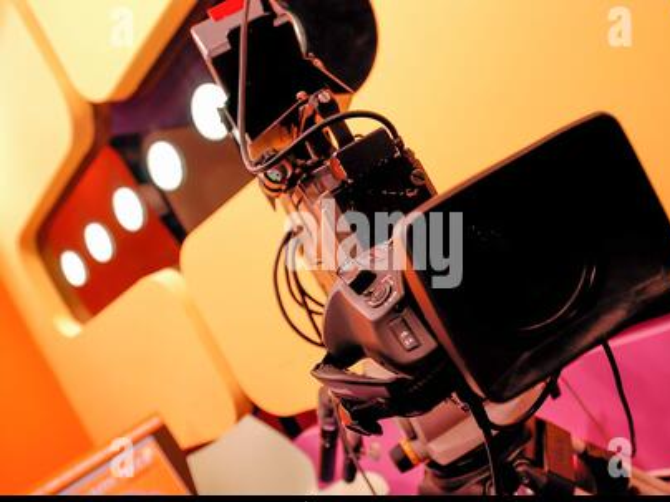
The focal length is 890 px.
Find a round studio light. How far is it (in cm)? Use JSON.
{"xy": [209, 111], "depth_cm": 235.3}
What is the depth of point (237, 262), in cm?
240.3
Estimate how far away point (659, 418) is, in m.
1.906
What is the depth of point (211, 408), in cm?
267.2
